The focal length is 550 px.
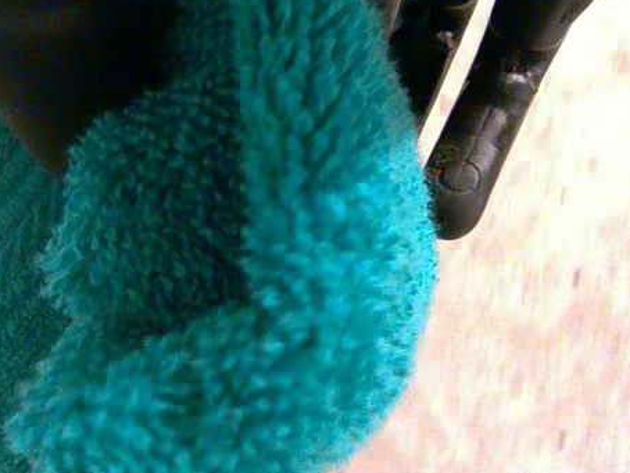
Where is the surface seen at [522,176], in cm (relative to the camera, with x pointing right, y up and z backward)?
(17.4, 5.1, -47.1)

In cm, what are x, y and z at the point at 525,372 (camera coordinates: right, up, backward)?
(17.3, -11.2, -46.4)

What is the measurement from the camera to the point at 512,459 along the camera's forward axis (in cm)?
46.0

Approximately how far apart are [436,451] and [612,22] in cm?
39.3

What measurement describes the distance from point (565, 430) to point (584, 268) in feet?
0.441

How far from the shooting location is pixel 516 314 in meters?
0.465

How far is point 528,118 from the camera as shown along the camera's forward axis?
0.472m

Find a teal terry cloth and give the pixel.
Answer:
(244,312)

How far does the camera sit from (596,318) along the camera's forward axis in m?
0.469

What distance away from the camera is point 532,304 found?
1.530ft

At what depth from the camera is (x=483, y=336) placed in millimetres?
463

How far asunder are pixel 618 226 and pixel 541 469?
0.211 m

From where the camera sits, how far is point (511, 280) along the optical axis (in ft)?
1.530

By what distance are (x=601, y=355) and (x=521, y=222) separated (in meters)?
0.128

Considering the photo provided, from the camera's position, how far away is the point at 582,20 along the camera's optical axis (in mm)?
478
